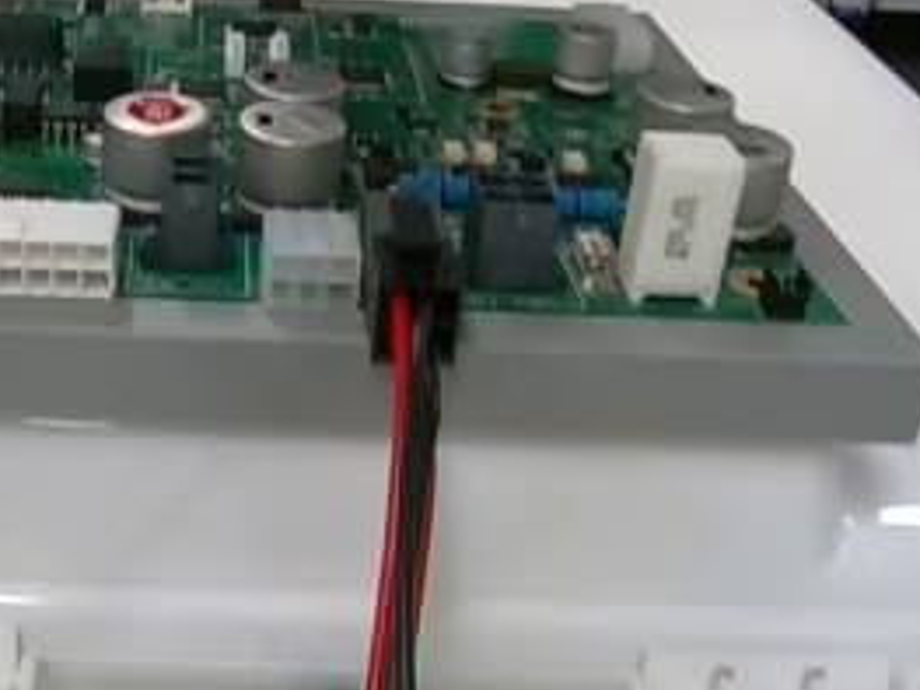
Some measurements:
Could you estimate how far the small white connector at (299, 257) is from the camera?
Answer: 207 mm
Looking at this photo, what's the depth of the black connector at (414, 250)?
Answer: 201 mm
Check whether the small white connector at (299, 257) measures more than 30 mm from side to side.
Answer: no
